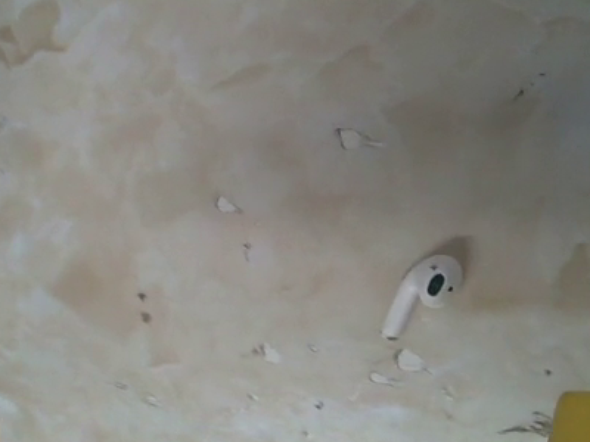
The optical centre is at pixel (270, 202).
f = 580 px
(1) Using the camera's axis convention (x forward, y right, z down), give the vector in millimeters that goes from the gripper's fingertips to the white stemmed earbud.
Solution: (74, 43, -9)
